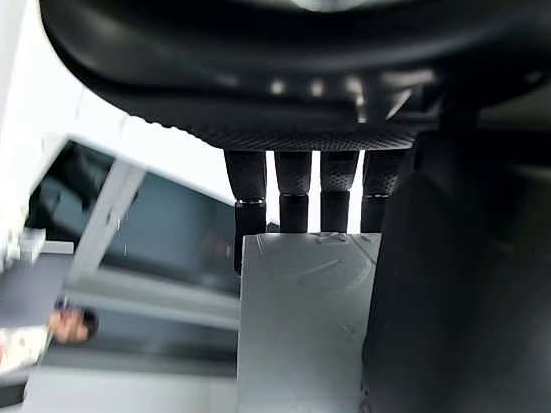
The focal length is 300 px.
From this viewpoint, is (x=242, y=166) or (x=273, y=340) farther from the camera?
(x=242, y=166)

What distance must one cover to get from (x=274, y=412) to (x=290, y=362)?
12mm

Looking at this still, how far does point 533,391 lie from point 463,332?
14 mm

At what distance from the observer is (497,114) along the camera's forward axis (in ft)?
0.143

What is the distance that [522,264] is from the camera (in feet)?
0.122

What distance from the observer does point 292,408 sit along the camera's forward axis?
2.77 inches

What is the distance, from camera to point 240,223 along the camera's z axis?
13.5 cm

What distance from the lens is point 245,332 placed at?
0.273 ft

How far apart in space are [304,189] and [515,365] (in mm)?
99

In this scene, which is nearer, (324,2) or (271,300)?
(324,2)

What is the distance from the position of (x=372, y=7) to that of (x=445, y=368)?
0.182 feet

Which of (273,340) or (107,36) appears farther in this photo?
(273,340)

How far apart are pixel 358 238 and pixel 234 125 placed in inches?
2.17

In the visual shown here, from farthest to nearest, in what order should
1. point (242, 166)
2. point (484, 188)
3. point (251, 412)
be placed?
point (242, 166) → point (251, 412) → point (484, 188)

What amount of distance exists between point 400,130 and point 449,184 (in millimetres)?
18

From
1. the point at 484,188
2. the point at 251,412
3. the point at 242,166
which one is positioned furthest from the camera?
the point at 242,166

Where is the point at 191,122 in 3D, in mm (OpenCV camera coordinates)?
(-17, -17, 64)

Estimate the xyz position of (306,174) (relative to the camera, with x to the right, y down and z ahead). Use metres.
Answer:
(0.013, -0.013, 0.126)

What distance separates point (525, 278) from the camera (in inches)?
1.47

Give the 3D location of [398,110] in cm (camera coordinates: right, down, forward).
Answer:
(2.2, -1.7, 5.3)

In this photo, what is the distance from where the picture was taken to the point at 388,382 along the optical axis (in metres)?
0.057

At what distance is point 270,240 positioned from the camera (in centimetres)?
10.3

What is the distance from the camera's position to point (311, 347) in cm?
7.7
